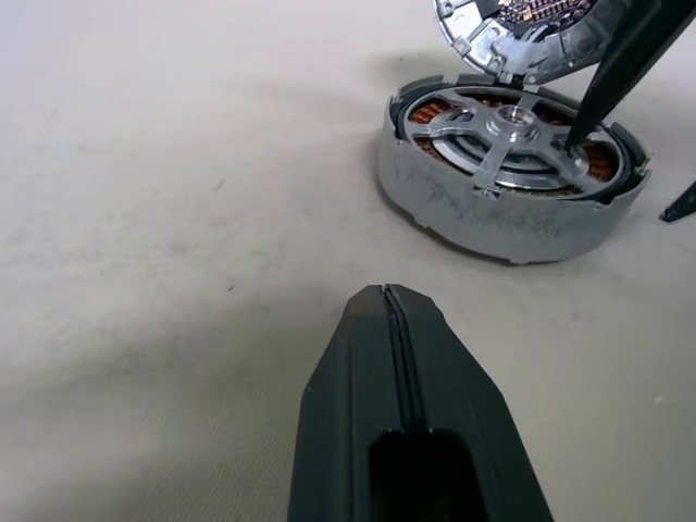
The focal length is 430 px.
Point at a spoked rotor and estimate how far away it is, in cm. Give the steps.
Position in the image: (505, 135)
Opposite edges: (400, 126), (624, 154)
Span in pixels = √((624 - 400)² + (154 - 126)²) = 226 px
True span ≈ 8.1 cm
Distance = focal length × true span / span in pixels = 430 × 8.1 / 226 = 15.4 cm
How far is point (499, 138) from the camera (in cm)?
15.0
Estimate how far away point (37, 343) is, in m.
0.109
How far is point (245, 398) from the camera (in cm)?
10.3
